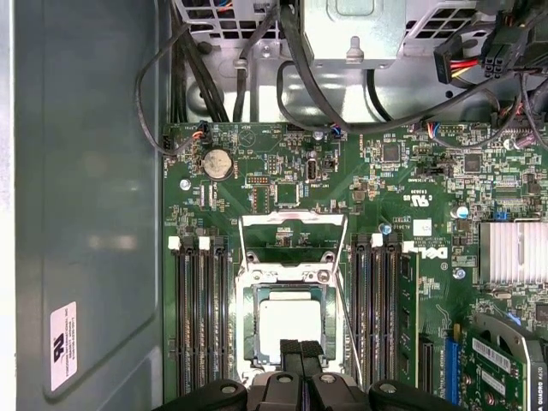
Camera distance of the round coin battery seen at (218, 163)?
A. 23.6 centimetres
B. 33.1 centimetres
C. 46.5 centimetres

A. 23.6 centimetres

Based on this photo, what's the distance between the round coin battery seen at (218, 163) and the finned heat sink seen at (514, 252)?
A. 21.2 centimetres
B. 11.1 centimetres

A. 21.2 centimetres

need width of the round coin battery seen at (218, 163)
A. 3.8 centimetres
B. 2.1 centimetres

B. 2.1 centimetres

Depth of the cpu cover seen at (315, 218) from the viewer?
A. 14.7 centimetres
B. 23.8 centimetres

B. 23.8 centimetres

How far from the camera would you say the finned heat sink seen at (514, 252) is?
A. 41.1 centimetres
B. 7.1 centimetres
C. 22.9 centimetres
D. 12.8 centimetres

C. 22.9 centimetres

